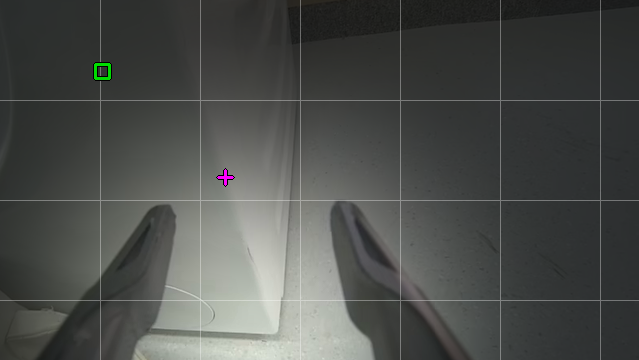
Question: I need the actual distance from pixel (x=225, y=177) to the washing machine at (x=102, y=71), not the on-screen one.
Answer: Approximately 9.1 cm.

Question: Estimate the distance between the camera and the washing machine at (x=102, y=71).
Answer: Approximately 17.1 cm.

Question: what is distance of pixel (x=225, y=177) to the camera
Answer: Approximately 23.3 cm.

